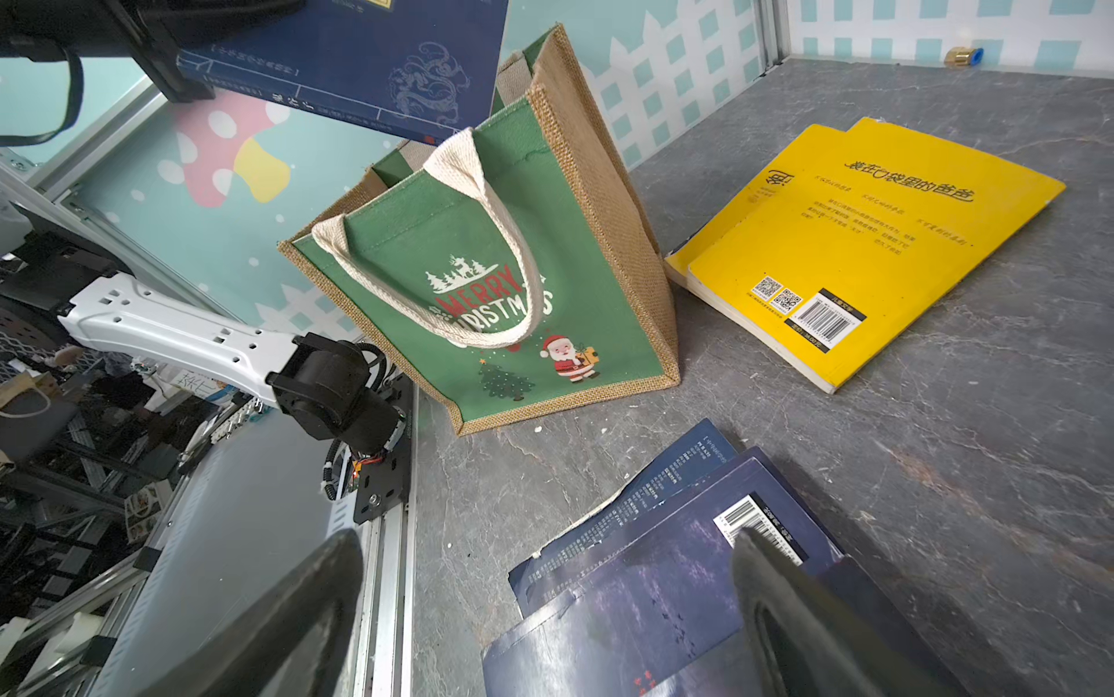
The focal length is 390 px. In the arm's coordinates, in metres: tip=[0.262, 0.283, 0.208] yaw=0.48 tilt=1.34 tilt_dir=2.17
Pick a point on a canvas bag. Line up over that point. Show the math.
Canvas bag: at (427, 252)
Spot straight below the gripper: (697, 681)
Gap right in the image: about -0.102 m
Gap up in the image: about 0.217 m
Image right, in the arm's axes = (cos(yaw), sin(yaw)) = (cos(0.48), sin(0.48)) = (0.887, 0.462)
Image up, in the arm's axes = (-sin(yaw), cos(yaw)) = (-0.462, 0.887)
Move = gap right * image right + gap up * image up = -0.102 * (0.887, 0.462) + 0.217 * (-0.462, 0.887) = (-0.191, 0.145) m
Goal = tip + move = (0.262, 0.283) + (-0.191, 0.145) = (0.071, 0.428) m
Length of the move = sqrt((-0.191)^2 + 0.145^2) = 0.240 m
Lined up to begin with (within 0.02 m)? 0.240 >= 0.02, so no
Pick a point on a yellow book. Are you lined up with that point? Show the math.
Yellow book: at (903, 207)
Spot straight below the gripper: (697, 681)
Gap right in the image: about 0.228 m
Gap up in the image: about 0.250 m
Image right, in the arm's axes = (cos(yaw), sin(yaw)) = (cos(0.48), sin(0.48)) = (0.887, 0.462)
Image up, in the arm's axes = (-sin(yaw), cos(yaw)) = (-0.462, 0.887)
Move = gap right * image right + gap up * image up = 0.228 * (0.887, 0.462) + 0.250 * (-0.462, 0.887) = (0.087, 0.327) m
Goal = tip + move = (0.262, 0.283) + (0.087, 0.327) = (0.349, 0.610) m
Length of the move = sqrt(0.087^2 + 0.327^2) = 0.338 m
Lined up (within 0.02 m)? 0.338 >= 0.02, so no
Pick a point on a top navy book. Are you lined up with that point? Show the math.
Top navy book: at (392, 66)
Spot straight below the gripper: (697, 681)
Gap right in the image: about -0.067 m
Gap up in the image: about 0.265 m
Image right, in the arm's axes = (cos(yaw), sin(yaw)) = (cos(0.48), sin(0.48)) = (0.887, 0.462)
Image up, in the arm's axes = (-sin(yaw), cos(yaw)) = (-0.462, 0.887)
Move = gap right * image right + gap up * image up = -0.067 * (0.887, 0.462) + 0.265 * (-0.462, 0.887) = (-0.182, 0.204) m
Goal = tip + move = (0.262, 0.283) + (-0.182, 0.204) = (0.080, 0.487) m
Length of the move = sqrt((-0.182)^2 + 0.204^2) = 0.273 m
Lined up (within 0.02 m)? 0.273 >= 0.02, so no
